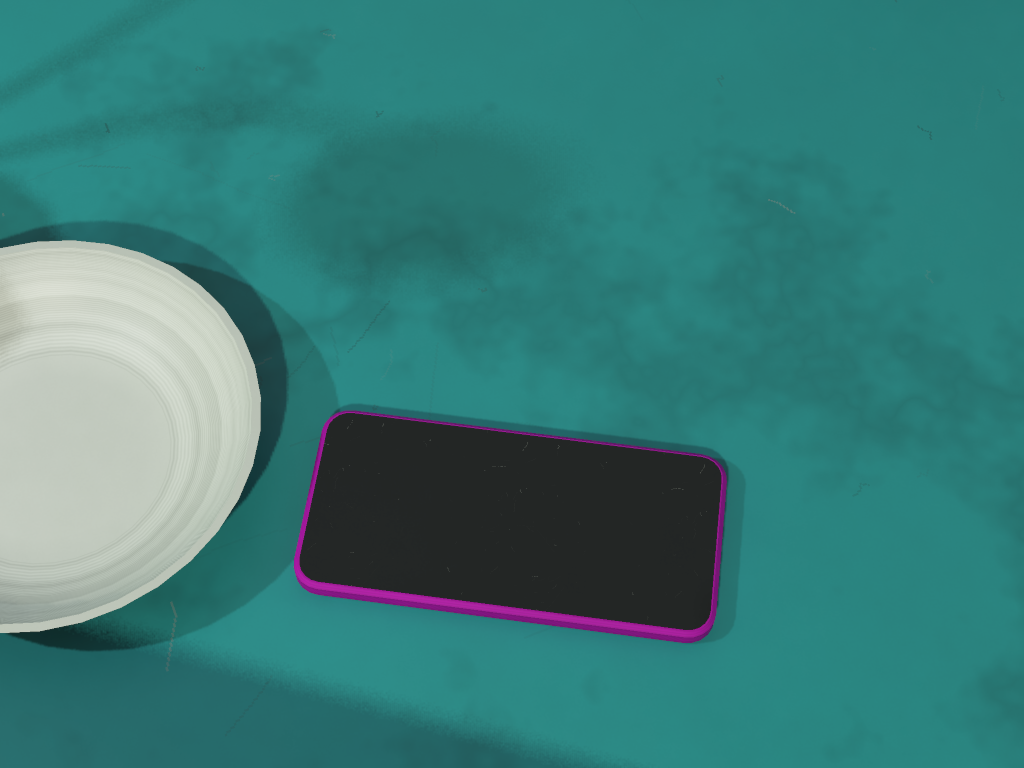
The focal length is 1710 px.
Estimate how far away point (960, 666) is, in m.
0.57
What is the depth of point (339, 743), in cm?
55.1
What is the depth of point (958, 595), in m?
0.58
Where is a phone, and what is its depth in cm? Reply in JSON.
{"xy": [514, 526], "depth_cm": 58.1}
